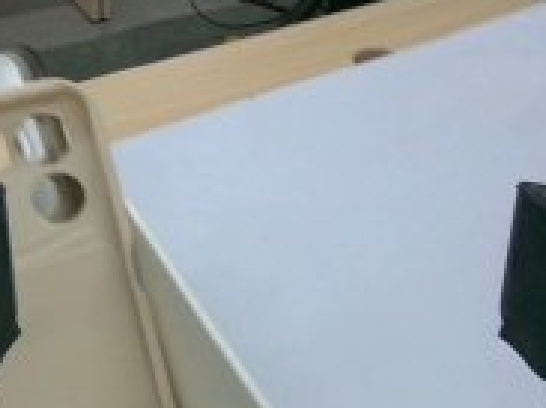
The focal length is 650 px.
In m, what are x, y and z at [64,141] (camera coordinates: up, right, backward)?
(0.023, -0.076, -0.228)

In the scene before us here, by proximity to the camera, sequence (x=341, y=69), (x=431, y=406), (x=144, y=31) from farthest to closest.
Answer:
(x=144, y=31)
(x=341, y=69)
(x=431, y=406)

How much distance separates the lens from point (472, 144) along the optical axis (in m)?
0.447

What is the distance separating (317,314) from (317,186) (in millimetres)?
96

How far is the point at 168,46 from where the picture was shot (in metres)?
1.764

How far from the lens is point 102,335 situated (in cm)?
23.1

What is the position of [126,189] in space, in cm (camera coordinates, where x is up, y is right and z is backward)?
(0.9, -8.5, -36.8)

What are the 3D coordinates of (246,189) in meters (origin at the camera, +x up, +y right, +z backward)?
(0.009, -0.017, -0.383)

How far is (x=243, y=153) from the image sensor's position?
1.331 ft

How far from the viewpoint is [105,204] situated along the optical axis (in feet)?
0.761

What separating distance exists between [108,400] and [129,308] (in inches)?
1.31

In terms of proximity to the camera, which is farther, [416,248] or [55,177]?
[416,248]

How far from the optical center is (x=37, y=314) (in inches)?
8.82

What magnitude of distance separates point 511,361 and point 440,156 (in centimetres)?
15.3

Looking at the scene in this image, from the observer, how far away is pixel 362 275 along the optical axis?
1.141 ft

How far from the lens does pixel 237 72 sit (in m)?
0.513

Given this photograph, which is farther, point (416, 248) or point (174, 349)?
point (416, 248)

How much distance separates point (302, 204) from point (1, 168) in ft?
0.649

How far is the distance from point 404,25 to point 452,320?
1.157 ft

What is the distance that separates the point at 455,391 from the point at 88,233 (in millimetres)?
181

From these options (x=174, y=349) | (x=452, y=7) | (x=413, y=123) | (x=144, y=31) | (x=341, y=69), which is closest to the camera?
(x=174, y=349)

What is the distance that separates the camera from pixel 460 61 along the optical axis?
527 mm

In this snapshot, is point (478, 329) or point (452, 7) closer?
point (478, 329)
